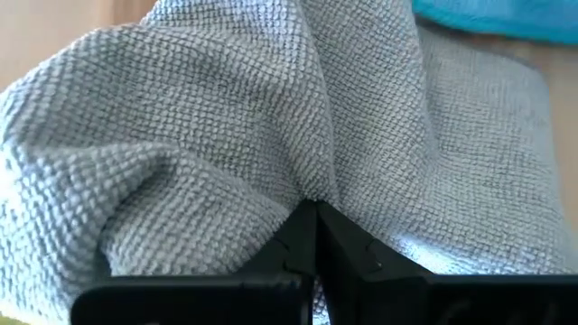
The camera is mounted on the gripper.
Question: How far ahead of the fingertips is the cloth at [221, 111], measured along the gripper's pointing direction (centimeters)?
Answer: For the fingertips to be even with the cloth at [221, 111], the arm must advance 0.7 centimeters.

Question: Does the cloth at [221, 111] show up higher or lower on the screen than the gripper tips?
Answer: In the picture, the cloth at [221, 111] appears higher than the gripper tips.

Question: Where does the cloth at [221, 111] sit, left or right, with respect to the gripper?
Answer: To bring the tool in line with the cloth at [221, 111], nudge it left.

